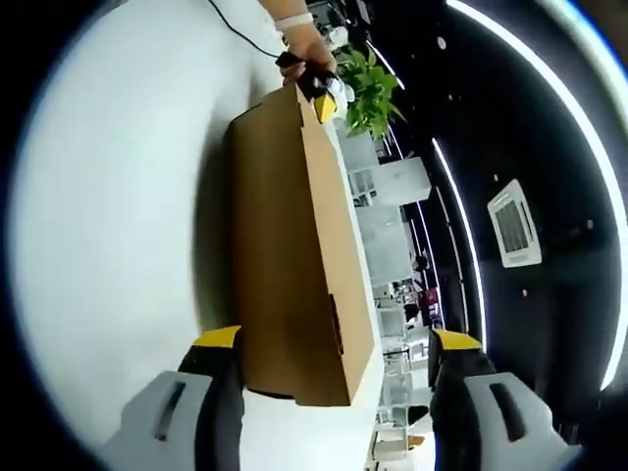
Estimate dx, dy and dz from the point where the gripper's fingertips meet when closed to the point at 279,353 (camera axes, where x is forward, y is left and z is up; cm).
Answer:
(0.2, 4.6, -2.5)

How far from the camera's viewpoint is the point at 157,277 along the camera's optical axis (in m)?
0.102

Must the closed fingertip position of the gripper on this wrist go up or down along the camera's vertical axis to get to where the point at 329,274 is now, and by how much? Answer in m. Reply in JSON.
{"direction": "up", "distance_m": 0.033}

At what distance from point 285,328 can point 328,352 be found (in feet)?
0.112

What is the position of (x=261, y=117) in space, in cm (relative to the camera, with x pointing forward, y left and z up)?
(18.2, 6.9, 13.0)

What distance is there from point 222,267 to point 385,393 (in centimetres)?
279.7

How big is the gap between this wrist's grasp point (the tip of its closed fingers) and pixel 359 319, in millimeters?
73

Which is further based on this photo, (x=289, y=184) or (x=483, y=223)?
(x=483, y=223)

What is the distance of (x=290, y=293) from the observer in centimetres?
13.4

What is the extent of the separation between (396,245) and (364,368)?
41.46 inches

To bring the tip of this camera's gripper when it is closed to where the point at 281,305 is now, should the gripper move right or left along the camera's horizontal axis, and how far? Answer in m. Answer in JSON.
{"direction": "left", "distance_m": 0.043}

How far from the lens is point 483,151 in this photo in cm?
224.9

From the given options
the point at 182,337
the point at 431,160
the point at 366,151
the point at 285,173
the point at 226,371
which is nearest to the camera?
the point at 226,371

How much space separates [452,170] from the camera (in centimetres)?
328.7

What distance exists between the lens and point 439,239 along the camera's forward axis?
448.1 centimetres

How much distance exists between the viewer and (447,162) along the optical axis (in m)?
3.358

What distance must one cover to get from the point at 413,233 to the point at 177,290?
16.613 ft

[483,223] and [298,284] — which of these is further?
[483,223]

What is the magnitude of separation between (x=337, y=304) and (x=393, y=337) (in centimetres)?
271.3

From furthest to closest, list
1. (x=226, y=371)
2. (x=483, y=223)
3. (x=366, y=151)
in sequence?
(x=483, y=223), (x=366, y=151), (x=226, y=371)

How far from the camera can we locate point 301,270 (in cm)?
13.5

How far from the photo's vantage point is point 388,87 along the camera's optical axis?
549 millimetres

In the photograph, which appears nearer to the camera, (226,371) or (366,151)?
(226,371)

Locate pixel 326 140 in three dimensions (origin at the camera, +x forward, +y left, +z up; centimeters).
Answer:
(25.5, 0.1, 13.3)

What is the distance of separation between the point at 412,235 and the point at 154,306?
199.70 inches

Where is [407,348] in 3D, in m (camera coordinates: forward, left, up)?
(3.072, -1.404, -1.894)

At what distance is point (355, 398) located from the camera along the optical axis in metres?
0.397
